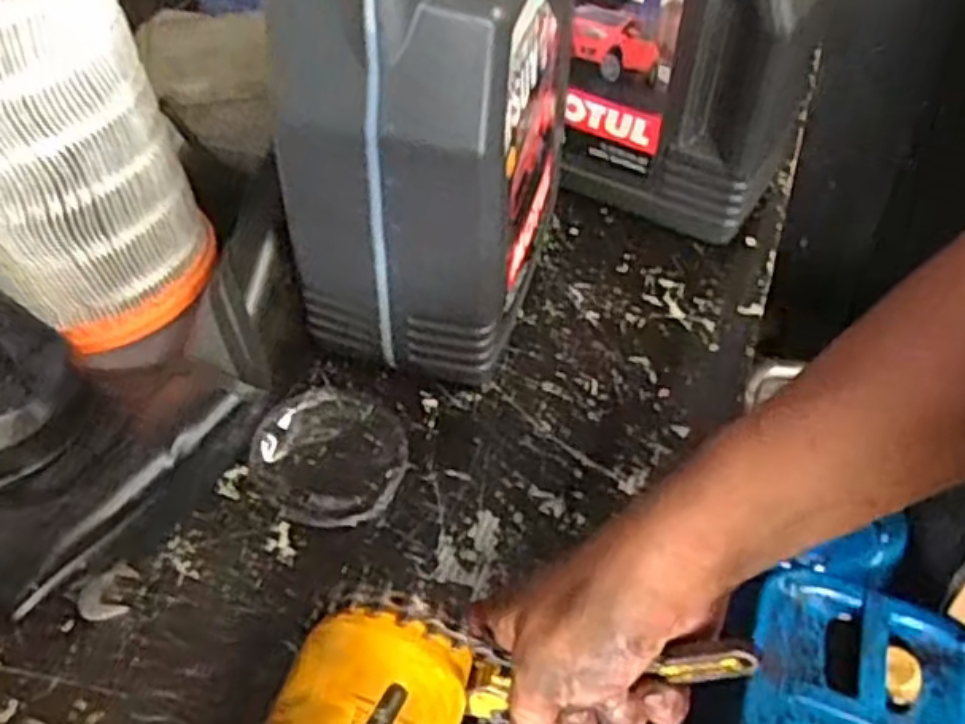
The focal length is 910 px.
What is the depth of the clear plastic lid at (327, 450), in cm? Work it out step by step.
Edge pixels: (247, 457), (408, 457)
Actual span: about 10.2 cm
Span in the image = 408 - 247 = 161 px
Depth = focal length * actual span / span in the image = 910 * 10.2 / 161 = 57.7 cm
